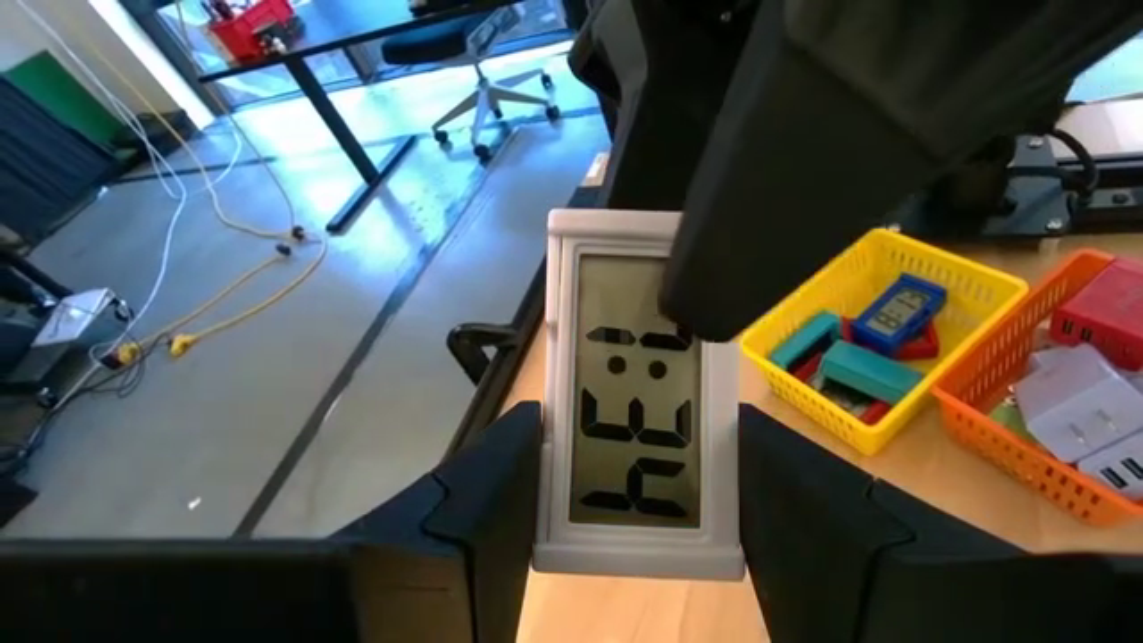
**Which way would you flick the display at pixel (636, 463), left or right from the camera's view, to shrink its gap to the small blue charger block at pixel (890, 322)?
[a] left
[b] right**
[b] right

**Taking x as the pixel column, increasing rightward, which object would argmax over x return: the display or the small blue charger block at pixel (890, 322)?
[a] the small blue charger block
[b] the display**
[a] the small blue charger block

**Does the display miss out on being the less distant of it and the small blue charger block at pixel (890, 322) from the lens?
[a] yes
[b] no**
[b] no

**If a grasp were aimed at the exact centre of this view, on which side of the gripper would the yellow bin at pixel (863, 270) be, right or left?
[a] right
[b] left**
[a] right

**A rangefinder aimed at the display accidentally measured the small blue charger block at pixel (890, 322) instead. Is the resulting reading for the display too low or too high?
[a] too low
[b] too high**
[b] too high

